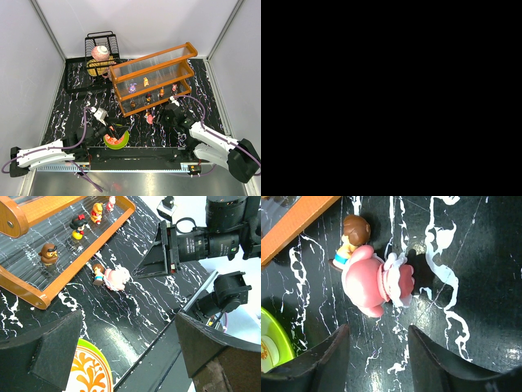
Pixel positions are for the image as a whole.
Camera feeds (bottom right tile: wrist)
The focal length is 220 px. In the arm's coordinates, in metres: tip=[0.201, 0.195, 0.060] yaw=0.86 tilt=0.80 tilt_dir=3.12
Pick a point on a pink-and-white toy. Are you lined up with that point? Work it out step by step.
Pink-and-white toy: pixel (371, 286)
Where the gripper would land if it went straight down: (410, 310)
Gap right in the picture ≈ -0.017 m
Gap up in the picture ≈ 0.026 m
Picture right, in the arm's axes = (cos(yaw), sin(yaw)) = (cos(0.86), sin(0.86)) = (0.652, 0.758)
Picture up, in the arm's axes = (-sin(yaw), cos(yaw)) = (-0.758, 0.652)
Move = gap right * picture right + gap up * picture up = -0.017 * (0.652, 0.758) + 0.026 * (-0.758, 0.652) = (-0.031, 0.004) m
Target = tip + move = (0.201, 0.195) + (-0.031, 0.004) = (0.170, 0.199) m
Distance to move = sqrt((-0.031)^2 + 0.004^2) = 0.031 m
Lined up (within 0.02 m)? 0.031 >= 0.02, so no
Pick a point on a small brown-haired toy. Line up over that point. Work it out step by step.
Small brown-haired toy: pixel (353, 233)
Where the gripper would land if it went straight down: (410, 310)
Gap right in the picture ≈ -0.041 m
Gap up in the picture ≈ 0.066 m
Picture right, in the arm's axes = (cos(yaw), sin(yaw)) = (cos(0.86), sin(0.86)) = (0.652, 0.758)
Picture up, in the arm's axes = (-sin(yaw), cos(yaw)) = (-0.758, 0.652)
Move = gap right * picture right + gap up * picture up = -0.041 * (0.652, 0.758) + 0.066 * (-0.758, 0.652) = (-0.077, 0.012) m
Target = tip + move = (0.201, 0.195) + (-0.077, 0.012) = (0.124, 0.207) m
Distance to move = sqrt((-0.077)^2 + 0.012^2) = 0.078 m
Lined up already (within 0.02 m)? 0.078 >= 0.02, so no
